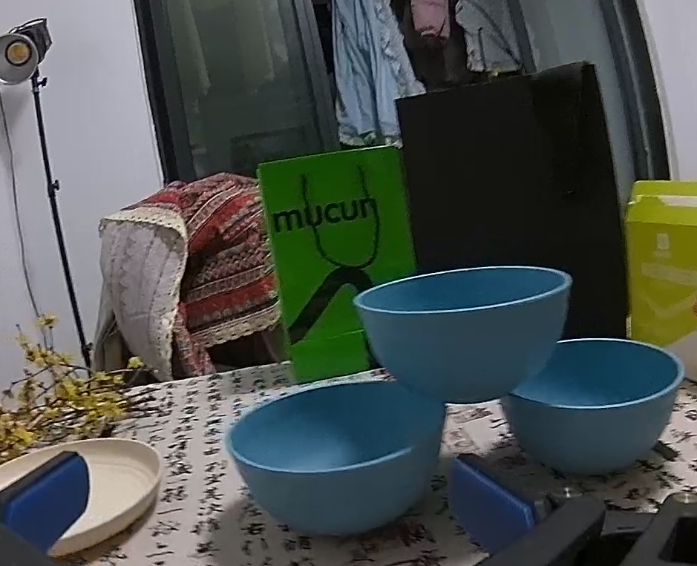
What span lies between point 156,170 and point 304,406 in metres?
1.732

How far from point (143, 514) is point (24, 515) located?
1.165 ft

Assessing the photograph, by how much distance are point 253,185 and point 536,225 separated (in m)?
0.941

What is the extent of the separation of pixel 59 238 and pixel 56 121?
1.610 ft

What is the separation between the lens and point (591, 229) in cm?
58.6

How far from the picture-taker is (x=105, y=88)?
6.155ft

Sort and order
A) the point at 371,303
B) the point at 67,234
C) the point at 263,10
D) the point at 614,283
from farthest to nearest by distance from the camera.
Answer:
the point at 263,10 → the point at 67,234 → the point at 614,283 → the point at 371,303

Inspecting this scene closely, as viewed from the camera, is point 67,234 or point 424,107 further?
point 67,234

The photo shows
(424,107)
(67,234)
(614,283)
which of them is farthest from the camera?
(67,234)

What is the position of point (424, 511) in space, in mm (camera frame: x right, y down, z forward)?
(57, 160, 367)

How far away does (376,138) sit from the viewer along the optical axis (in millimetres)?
2795

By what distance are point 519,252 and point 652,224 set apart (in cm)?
16.7

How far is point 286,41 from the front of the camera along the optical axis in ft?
7.026

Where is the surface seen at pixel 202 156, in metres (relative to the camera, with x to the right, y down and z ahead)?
(-0.577, -0.516, 2.136)

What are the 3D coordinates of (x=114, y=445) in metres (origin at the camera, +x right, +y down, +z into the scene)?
(-0.227, 0.159, 0.490)

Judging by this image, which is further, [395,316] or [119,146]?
[119,146]

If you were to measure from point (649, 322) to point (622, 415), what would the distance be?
285mm

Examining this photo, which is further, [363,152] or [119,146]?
[119,146]

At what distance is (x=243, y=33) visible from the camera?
2110 millimetres

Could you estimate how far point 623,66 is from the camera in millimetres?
2408

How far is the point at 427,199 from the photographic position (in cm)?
67.8

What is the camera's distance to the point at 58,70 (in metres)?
1.826

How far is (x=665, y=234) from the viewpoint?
0.509m
